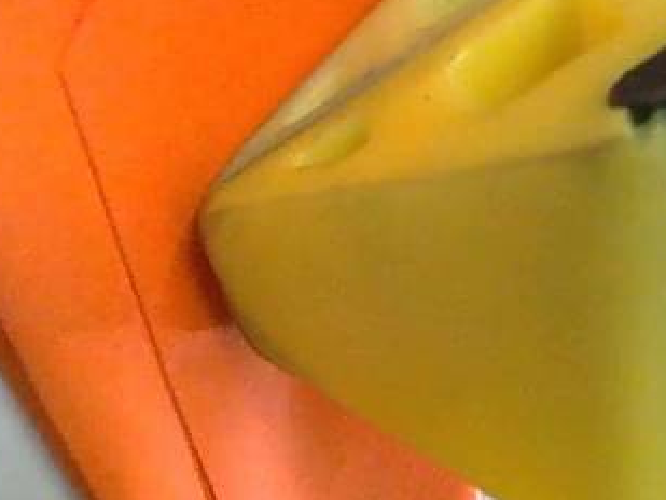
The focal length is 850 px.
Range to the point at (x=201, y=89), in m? 0.066 meters.
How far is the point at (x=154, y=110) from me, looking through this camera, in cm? 6.4 centimeters.
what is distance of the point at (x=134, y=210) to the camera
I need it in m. 0.064 meters.
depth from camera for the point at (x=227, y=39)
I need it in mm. 67 millimeters.
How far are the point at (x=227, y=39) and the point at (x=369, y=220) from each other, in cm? 2.5 centimeters.
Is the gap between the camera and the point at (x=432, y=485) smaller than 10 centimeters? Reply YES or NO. YES.
